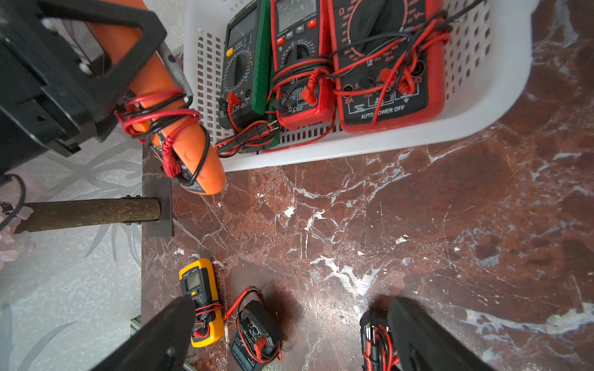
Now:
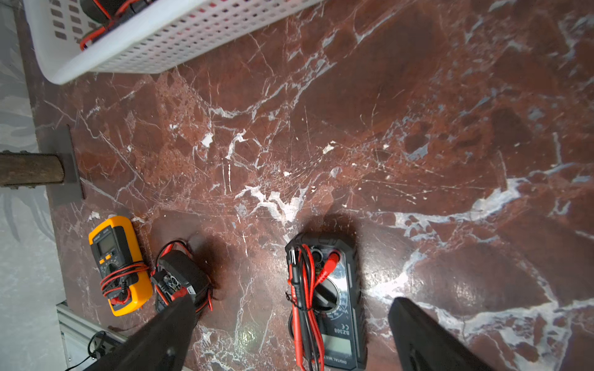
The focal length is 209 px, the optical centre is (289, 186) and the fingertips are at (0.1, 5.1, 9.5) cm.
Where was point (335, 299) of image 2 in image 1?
out of view
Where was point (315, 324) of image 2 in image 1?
out of view
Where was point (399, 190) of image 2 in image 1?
[471, 290]
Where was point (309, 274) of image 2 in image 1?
[388, 354]
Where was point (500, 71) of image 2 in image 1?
[568, 208]
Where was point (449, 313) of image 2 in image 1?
out of view
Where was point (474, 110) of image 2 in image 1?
[544, 235]
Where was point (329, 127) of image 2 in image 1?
[402, 223]
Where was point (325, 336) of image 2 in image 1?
out of view
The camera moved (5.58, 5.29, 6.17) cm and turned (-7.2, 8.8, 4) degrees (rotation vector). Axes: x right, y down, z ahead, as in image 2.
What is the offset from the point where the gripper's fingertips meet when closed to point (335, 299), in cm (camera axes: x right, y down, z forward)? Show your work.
In image 1: out of view, so can't triangulate
Depth ≈ 19.2 cm
Right of the camera ≈ 4.2 cm
Down from the camera ≈ 9.7 cm
From the fingertips = (right, down, depth) - fingertips = (4.2, 9.7, 19.2) - (0.1, 5.1, 9.5) = (4.1, 4.6, 9.7) cm
Between the fingers? no
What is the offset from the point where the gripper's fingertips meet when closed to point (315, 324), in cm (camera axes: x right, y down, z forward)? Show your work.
In image 1: out of view, so can't triangulate
Depth ≈ 18.7 cm
Right of the camera ≈ 2.3 cm
Down from the camera ≈ 11.5 cm
From the fingertips = (right, down, depth) - fingertips = (2.3, 11.5, 18.7) - (0.1, 5.1, 9.5) = (2.2, 6.4, 9.2) cm
Between the fingers? no
